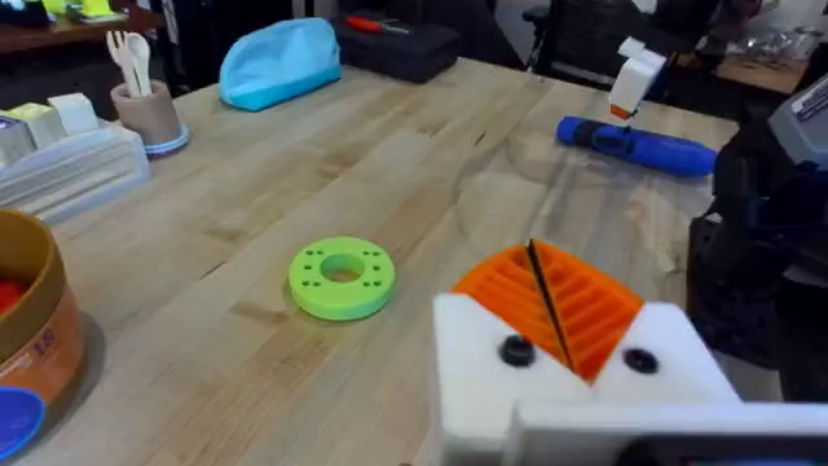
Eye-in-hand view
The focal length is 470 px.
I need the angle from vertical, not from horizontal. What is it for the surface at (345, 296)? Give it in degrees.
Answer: 84
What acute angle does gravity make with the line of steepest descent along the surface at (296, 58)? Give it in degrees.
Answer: 29
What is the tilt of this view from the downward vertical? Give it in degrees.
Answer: 53
